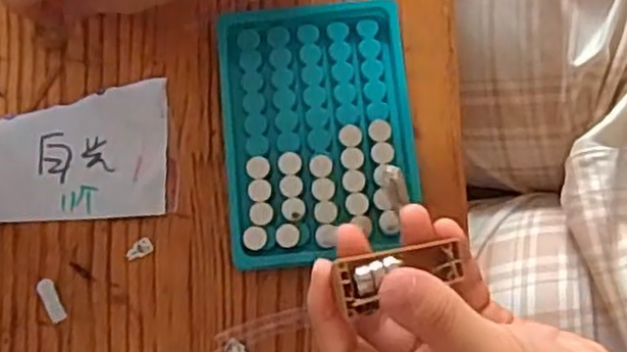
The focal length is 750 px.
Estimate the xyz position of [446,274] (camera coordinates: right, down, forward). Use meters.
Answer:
(0.049, 0.036, 0.281)

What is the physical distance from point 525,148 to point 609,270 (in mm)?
94

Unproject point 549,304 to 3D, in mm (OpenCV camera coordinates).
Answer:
(128, 69, 411)

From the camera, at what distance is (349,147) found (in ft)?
1.229

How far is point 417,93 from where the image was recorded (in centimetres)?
39.5

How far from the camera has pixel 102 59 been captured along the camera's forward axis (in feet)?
1.303

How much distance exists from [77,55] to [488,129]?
0.240 meters

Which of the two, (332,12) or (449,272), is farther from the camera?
(332,12)

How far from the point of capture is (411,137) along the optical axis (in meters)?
0.385

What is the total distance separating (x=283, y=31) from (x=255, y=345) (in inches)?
6.27

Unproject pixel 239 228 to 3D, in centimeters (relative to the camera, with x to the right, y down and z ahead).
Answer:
(-3.6, 2.5, 36.8)

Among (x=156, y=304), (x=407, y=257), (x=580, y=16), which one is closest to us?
(x=407, y=257)

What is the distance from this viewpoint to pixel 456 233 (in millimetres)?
286

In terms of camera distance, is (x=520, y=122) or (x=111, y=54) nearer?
(x=111, y=54)

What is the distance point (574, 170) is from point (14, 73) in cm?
30.4

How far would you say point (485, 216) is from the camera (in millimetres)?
462

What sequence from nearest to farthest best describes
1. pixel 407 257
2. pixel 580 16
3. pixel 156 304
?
pixel 407 257
pixel 156 304
pixel 580 16

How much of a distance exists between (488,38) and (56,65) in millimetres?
243

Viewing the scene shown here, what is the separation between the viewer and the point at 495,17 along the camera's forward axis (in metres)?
0.436

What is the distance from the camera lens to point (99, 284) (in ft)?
1.225

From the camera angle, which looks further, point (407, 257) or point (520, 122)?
point (520, 122)

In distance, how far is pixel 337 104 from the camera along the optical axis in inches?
15.17
